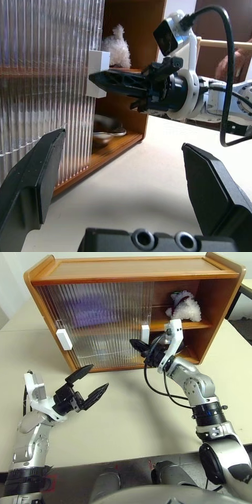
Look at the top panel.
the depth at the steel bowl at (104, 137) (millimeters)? 417 mm
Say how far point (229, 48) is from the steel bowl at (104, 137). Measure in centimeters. 26.7 cm
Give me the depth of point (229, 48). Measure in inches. 8.7 in
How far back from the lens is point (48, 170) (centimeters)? 7.5 cm
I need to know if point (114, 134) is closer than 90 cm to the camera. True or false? true
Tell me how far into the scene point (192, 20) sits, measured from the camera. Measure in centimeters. 26.2 cm
